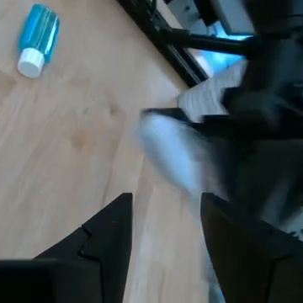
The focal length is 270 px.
TCP to the tube at column 39, row 39 along tool axis ... 8 inches
jaw alignment to the tube at column 39, row 39 ... left: 5 inches, up: 3 inches
